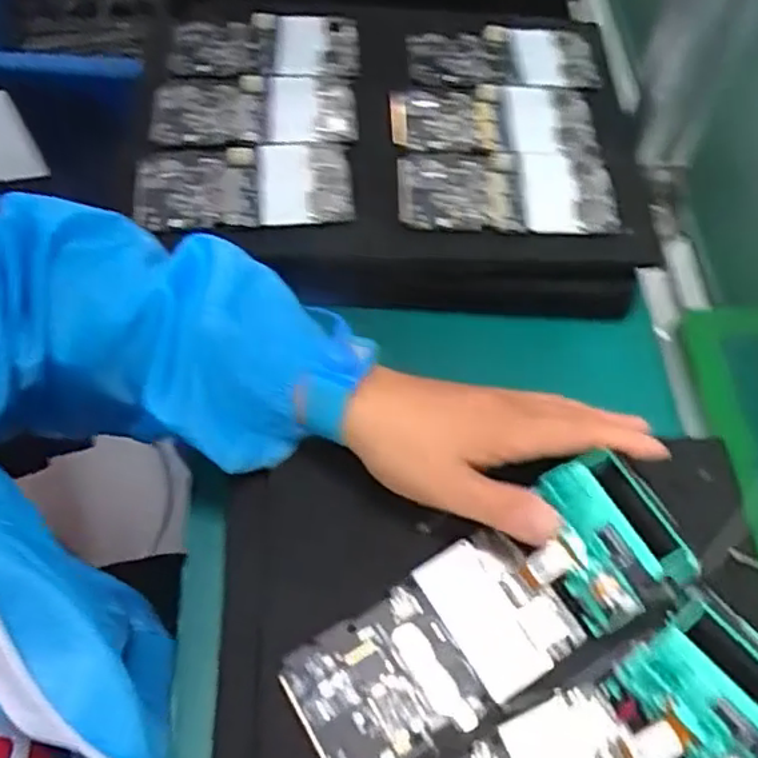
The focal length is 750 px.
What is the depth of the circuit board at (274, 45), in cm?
53.1
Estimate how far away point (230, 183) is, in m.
0.467
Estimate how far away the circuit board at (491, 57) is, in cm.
54.5
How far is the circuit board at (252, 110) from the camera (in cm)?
50.2
